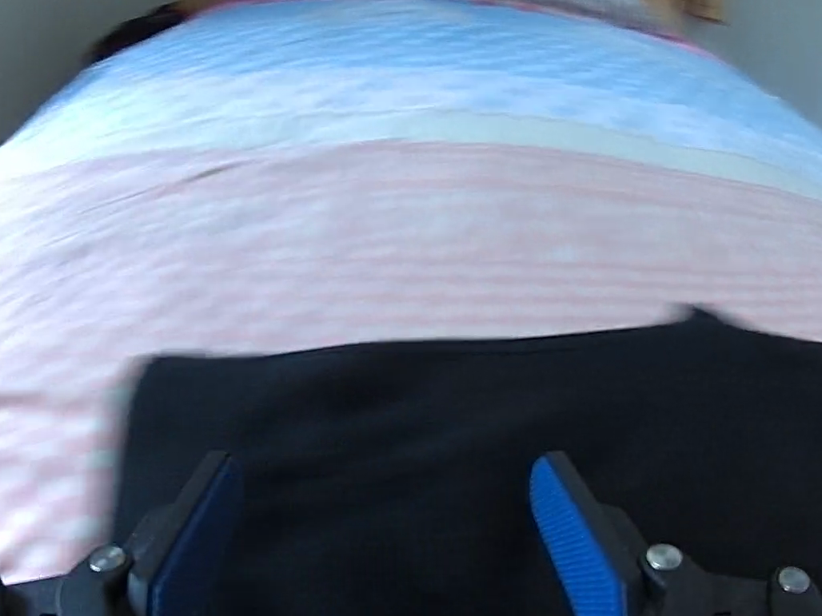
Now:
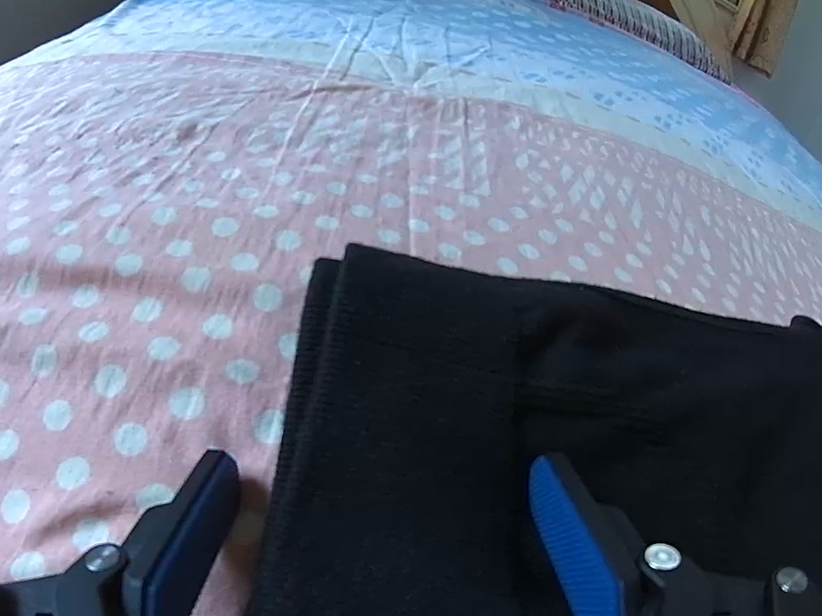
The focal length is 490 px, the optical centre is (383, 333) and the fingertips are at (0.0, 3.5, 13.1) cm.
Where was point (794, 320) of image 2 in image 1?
[675, 313]
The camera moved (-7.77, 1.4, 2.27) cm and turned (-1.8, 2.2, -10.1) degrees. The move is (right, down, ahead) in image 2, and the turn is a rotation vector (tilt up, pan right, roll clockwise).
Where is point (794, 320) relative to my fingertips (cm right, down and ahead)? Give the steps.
In image 1: (675, 313)
Lens distortion: too large to triangulate
Estimated depth ≈ 20.3 cm
Right of the camera ≈ 23.1 cm
Down from the camera ≈ -0.7 cm
From the fingertips = (right, down, depth) - fingertips = (23.1, -0.7, 20.3) - (0.0, 3.5, 13.1) = (23.1, -4.2, 7.2) cm
Between the fingers? no
